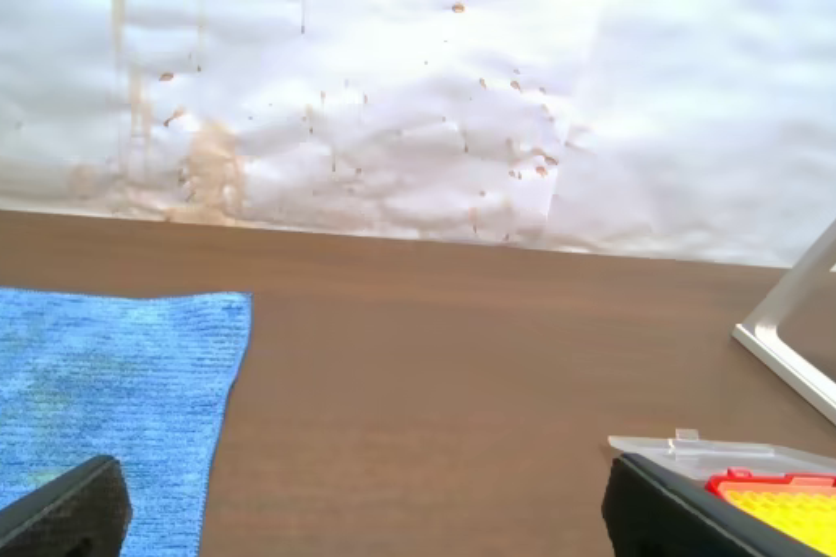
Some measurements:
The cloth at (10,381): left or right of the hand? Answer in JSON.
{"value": "left"}
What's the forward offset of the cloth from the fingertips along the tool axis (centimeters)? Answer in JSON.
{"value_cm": 19.8}
